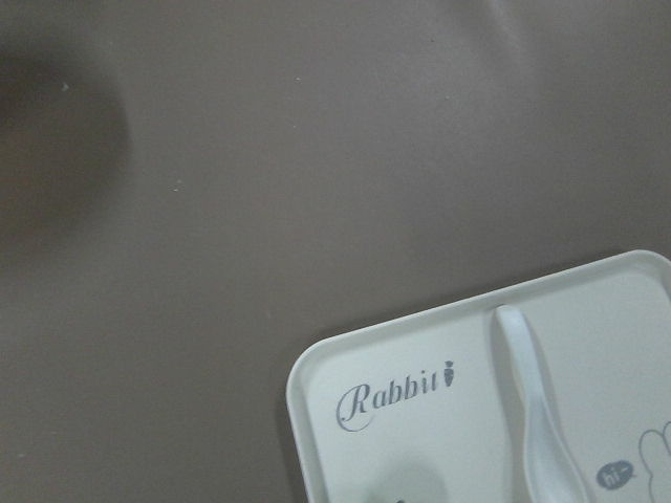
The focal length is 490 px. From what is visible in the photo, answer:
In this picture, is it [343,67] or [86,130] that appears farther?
[343,67]

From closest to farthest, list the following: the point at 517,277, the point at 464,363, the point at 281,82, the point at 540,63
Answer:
the point at 464,363 → the point at 517,277 → the point at 281,82 → the point at 540,63

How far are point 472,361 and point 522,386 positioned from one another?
0.129 feet

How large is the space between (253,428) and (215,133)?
22.0cm

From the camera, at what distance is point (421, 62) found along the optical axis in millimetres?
416

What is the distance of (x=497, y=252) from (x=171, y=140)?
264 mm

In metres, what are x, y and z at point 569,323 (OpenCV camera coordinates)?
(0.173, 0.051, 0.362)

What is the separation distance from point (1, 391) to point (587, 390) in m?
0.40

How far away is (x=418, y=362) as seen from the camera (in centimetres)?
34.3

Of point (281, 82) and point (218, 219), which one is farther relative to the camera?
point (281, 82)

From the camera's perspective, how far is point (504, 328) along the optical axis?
356 millimetres

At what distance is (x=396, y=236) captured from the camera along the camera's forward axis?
0.37m

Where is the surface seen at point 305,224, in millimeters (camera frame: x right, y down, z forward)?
(-23, -22, 365)

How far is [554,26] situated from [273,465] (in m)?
0.44

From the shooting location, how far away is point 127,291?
339 mm

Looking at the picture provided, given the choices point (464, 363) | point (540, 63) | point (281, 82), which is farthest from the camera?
point (540, 63)

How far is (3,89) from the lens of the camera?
1.226 ft

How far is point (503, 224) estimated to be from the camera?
380 mm

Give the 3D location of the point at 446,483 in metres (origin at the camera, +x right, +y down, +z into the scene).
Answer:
(0.073, 0.152, 0.322)

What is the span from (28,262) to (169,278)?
97mm

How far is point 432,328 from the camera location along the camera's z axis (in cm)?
35.1

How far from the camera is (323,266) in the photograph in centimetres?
35.7

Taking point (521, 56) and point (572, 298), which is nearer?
point (572, 298)
